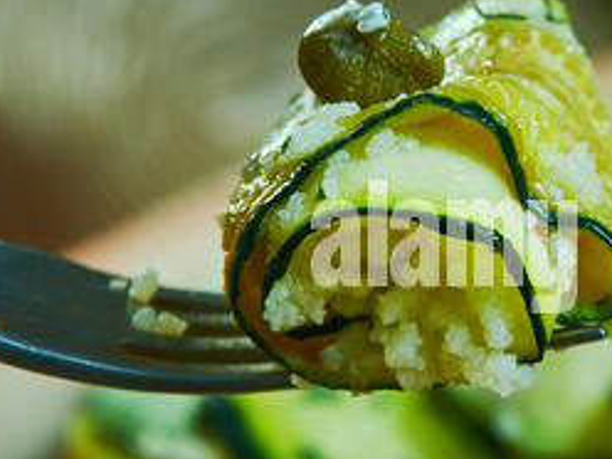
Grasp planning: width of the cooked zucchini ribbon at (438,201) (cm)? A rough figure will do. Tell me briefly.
I'd say 3cm.
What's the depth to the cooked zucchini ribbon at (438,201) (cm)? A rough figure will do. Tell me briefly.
It's about 16cm away.
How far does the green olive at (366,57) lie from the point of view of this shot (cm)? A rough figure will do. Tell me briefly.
That's 17cm.
